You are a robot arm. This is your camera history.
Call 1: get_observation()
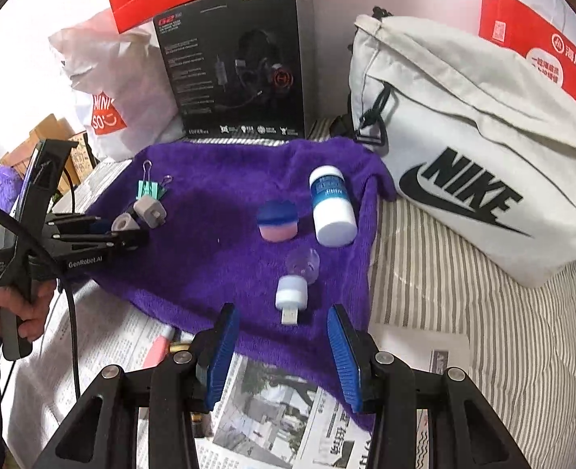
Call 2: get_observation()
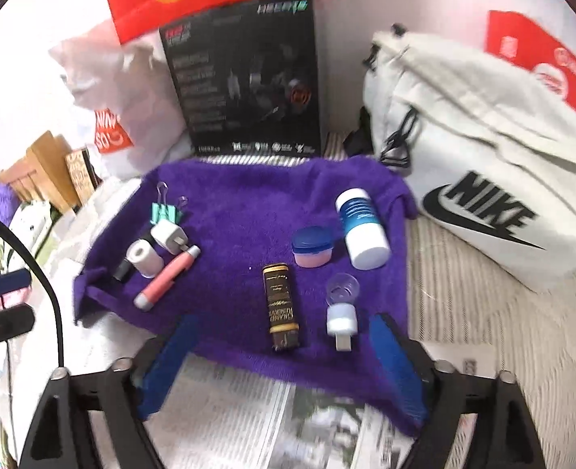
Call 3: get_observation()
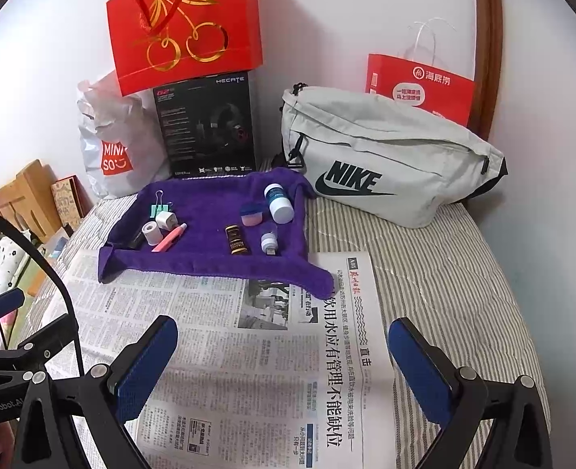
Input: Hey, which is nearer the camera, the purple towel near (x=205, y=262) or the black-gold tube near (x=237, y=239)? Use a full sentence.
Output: Of the black-gold tube near (x=237, y=239) and the purple towel near (x=205, y=262), the one nearer the lens is the purple towel.
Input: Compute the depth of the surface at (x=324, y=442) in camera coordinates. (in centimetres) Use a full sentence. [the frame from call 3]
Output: The distance between the lens and the surface at (x=324, y=442) is 17.9cm.
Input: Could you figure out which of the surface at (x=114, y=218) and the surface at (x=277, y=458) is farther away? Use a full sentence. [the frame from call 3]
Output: Given the surface at (x=114, y=218) and the surface at (x=277, y=458), the farther one from the lens is the surface at (x=114, y=218).
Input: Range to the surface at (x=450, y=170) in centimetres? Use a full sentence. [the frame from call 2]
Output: The camera is separated from the surface at (x=450, y=170) by 19.1cm.
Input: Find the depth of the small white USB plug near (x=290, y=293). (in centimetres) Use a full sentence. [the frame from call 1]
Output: The range from the camera to the small white USB plug near (x=290, y=293) is 17.3cm.
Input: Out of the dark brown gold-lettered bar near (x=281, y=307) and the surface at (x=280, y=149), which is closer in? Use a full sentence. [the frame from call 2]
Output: Comparing how far the dark brown gold-lettered bar near (x=281, y=307) and the surface at (x=280, y=149) are from the camera, the nearer is the dark brown gold-lettered bar near (x=281, y=307).
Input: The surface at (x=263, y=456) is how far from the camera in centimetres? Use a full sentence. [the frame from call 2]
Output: The distance between the lens and the surface at (x=263, y=456) is 12.8cm.
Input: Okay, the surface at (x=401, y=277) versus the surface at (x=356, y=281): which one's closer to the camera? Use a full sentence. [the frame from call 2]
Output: Of the two, the surface at (x=401, y=277) and the surface at (x=356, y=281), the one nearest the camera is the surface at (x=401, y=277).
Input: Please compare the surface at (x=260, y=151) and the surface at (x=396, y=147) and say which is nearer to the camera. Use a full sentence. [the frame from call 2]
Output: Of the surface at (x=260, y=151) and the surface at (x=396, y=147), nearest the camera position is the surface at (x=396, y=147).
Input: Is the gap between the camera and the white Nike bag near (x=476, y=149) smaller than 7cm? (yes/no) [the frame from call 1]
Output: no
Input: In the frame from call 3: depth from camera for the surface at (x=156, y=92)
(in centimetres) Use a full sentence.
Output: The picture puts the surface at (x=156, y=92) at a depth of 40.9cm.
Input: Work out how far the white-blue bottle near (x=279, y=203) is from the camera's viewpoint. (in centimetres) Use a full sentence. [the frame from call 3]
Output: The range from the camera to the white-blue bottle near (x=279, y=203) is 39.8cm.
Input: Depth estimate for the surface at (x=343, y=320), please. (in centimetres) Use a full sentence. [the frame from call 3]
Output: Looking through the camera, the surface at (x=343, y=320) is about 28.3cm away.
